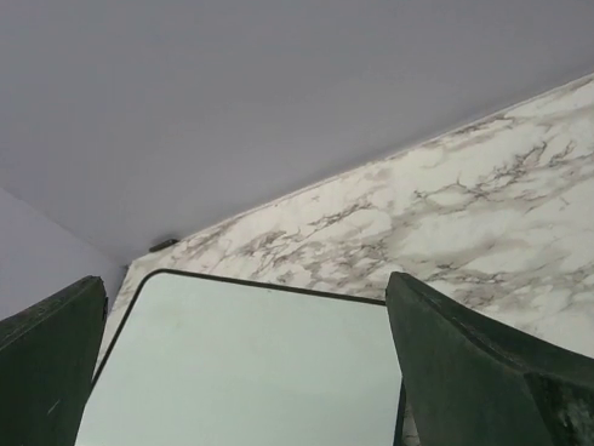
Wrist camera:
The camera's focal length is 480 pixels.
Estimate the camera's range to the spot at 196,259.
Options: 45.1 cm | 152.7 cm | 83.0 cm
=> 83.0 cm
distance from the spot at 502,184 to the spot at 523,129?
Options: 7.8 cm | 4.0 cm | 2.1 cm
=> 7.8 cm
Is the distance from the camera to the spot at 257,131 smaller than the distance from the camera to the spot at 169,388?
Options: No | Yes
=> No
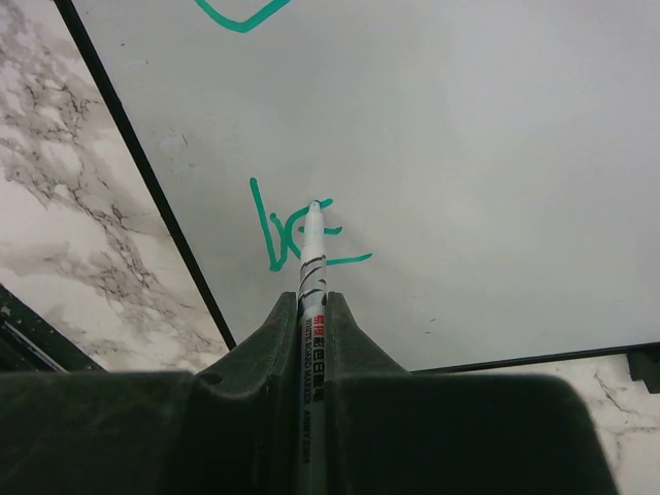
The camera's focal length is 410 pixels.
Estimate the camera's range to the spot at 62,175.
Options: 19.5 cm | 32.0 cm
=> 32.0 cm
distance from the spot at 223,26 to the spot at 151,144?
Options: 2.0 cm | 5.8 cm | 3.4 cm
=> 5.8 cm
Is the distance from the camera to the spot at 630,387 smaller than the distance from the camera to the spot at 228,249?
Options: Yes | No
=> No
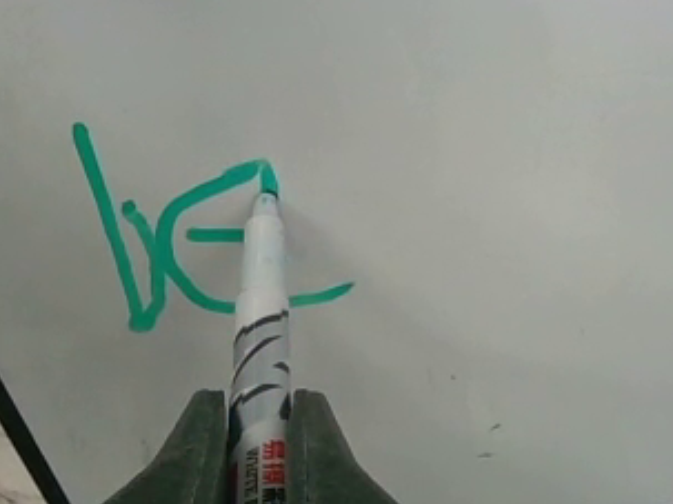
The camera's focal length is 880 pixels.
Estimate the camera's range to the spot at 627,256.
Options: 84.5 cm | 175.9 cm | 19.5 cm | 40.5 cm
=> 19.5 cm
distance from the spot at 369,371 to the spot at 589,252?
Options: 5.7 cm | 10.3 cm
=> 5.7 cm
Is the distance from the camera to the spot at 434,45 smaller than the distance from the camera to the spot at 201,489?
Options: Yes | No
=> No
